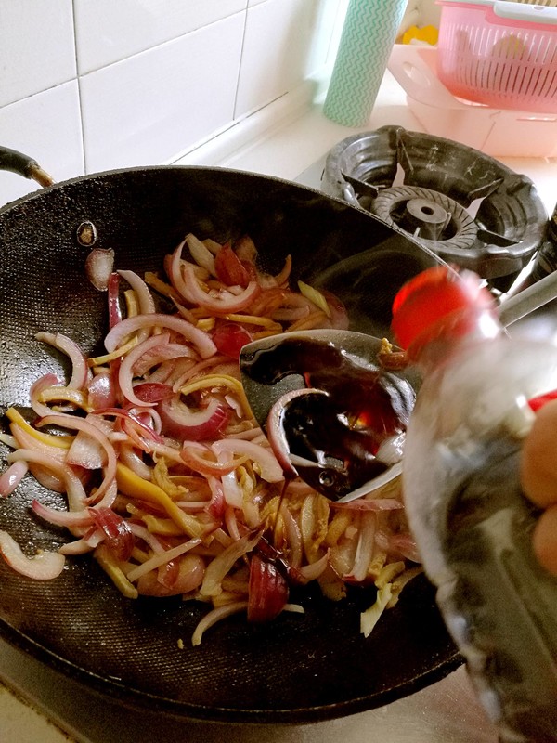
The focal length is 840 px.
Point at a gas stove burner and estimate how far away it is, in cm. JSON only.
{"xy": [442, 199], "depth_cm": 75.5}
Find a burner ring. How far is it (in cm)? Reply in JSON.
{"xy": [426, 216], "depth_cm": 71.2}
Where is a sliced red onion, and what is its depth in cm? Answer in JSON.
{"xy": [161, 322], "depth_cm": 60.6}
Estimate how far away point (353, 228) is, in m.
0.620
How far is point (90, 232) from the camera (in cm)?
57.6
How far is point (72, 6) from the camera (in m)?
0.558
